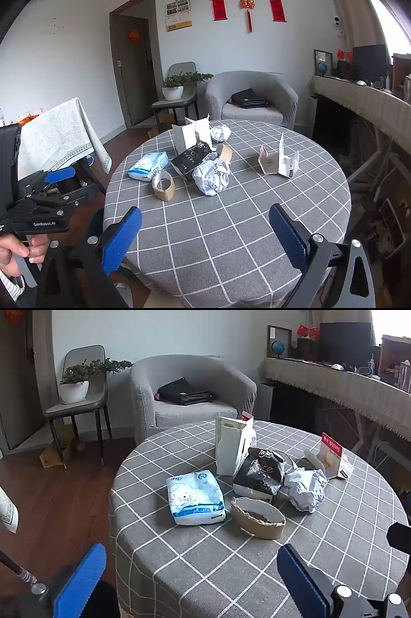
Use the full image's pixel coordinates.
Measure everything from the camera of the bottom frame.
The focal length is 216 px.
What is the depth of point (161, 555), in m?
0.188
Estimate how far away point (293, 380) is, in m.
1.217
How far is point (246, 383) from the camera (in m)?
1.099
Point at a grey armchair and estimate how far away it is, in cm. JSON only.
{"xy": [197, 370], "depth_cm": 142.0}
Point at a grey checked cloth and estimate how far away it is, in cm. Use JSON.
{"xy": [212, 577], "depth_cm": 16.9}
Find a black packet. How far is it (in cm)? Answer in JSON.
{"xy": [259, 470], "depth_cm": 26.2}
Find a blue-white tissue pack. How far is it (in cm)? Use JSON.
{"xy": [194, 498], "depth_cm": 23.0}
